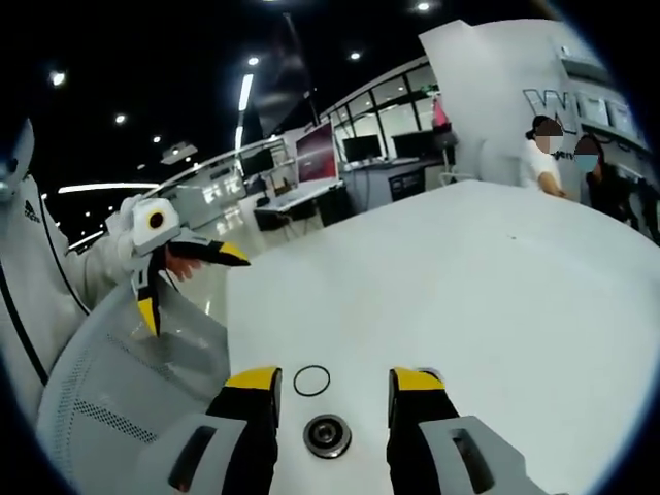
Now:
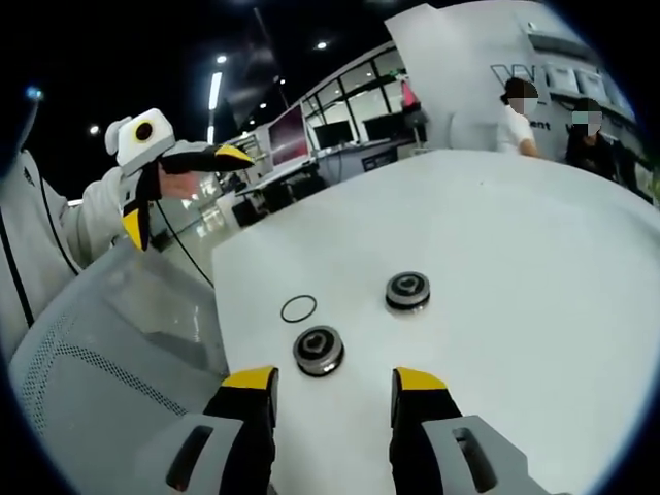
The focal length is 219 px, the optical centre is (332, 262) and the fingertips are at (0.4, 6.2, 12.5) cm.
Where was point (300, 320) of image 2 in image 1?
[313, 395]
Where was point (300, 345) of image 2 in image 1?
[311, 433]
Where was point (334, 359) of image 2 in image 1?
[342, 450]
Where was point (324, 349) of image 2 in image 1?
[333, 440]
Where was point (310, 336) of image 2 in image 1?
[321, 425]
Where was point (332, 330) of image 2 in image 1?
[342, 421]
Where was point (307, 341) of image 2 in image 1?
[318, 431]
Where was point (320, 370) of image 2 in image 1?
[328, 455]
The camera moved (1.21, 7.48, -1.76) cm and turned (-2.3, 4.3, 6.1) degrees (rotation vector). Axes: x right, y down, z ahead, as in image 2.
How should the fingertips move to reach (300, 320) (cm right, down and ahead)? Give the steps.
Match in image 1: (313, 395)
Lens distortion: too large to triangulate
Estimated depth ≈ 22.4 cm
Right of the camera ≈ -3.4 cm
Down from the camera ≈ 6.1 cm
Offset = (right, down, depth) − fingertips = (-3.4, 6.1, 22.4) − (0.4, 6.2, 12.5) = (-3.8, -0.1, 9.9) cm
Between the fingers? no
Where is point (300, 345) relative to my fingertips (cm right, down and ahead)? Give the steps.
Match in image 1: (311, 433)
Lens distortion: too large to triangulate
Estimated depth ≈ 17.0 cm
Right of the camera ≈ -2.6 cm
Down from the camera ≈ 6.9 cm
Offset = (right, down, depth) − fingertips = (-2.6, 6.9, 17.0) − (0.4, 6.2, 12.5) = (-3.0, 0.7, 4.5) cm
Between the fingers? no
